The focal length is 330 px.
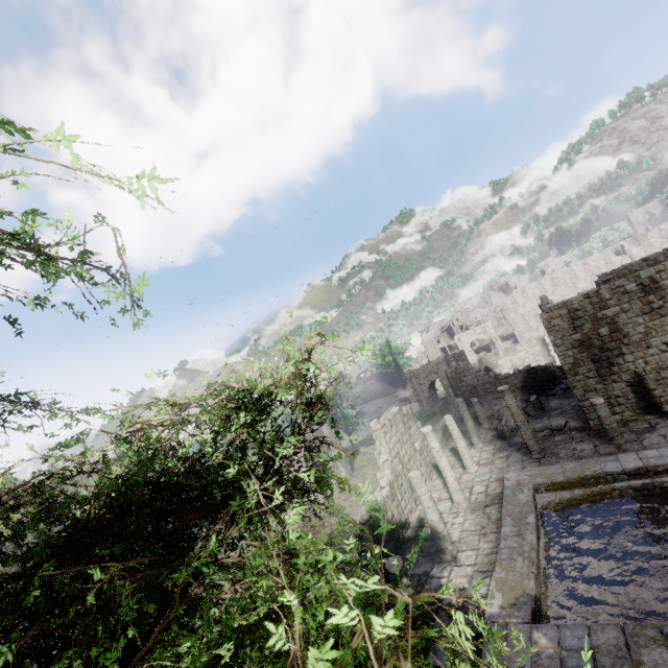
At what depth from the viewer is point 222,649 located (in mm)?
1575

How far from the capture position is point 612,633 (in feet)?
25.2

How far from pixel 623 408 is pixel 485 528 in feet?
34.8

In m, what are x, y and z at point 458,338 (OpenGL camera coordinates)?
(25.81, -0.97, -69.12)

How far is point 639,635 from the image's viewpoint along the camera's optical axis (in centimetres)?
737

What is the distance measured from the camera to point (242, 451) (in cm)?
438

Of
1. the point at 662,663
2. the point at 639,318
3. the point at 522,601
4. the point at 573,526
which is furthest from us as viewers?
the point at 639,318

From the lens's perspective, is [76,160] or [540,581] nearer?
[76,160]

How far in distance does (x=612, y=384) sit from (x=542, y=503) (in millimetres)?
8227

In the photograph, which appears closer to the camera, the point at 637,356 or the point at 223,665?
the point at 223,665

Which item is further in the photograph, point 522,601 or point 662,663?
point 522,601

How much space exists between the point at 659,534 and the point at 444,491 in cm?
906

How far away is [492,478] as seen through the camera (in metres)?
17.3

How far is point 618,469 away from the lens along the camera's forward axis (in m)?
13.2

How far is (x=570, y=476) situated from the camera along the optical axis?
1405 cm

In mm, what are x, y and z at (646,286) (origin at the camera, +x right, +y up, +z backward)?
(15516, 2357, -16578)

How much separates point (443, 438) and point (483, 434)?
2.86 metres

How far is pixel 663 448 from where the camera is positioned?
13312mm

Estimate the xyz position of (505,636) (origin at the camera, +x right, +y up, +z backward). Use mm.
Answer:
(4502, -7923, -8758)

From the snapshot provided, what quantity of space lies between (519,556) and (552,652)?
3515 millimetres

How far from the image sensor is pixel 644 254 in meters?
51.9

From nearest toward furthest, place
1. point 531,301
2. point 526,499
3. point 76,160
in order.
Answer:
point 76,160 → point 526,499 → point 531,301

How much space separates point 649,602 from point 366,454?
31063mm
